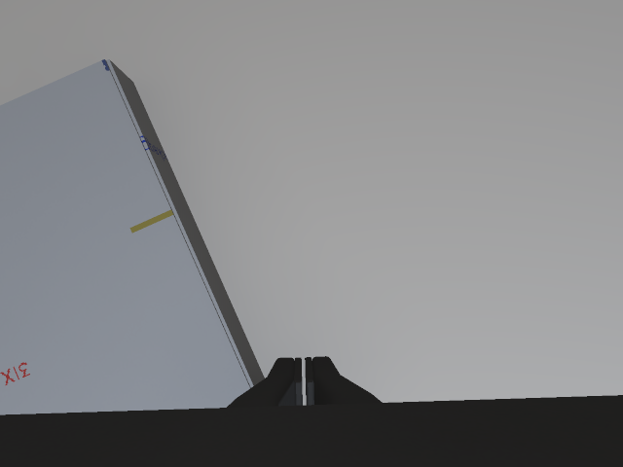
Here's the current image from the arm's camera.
depth at the book at (54, 268) ... 13.4 cm.
the point at (528, 251) camera depth ... 15.7 cm.
the point at (193, 47) camera depth ... 15.7 cm.
the point at (424, 82) camera range ... 15.8 cm.
the point at (294, 352) z distance from camera ... 15.5 cm.
real distance the book at (54, 268) to the point at (294, 352) ... 8.2 cm.
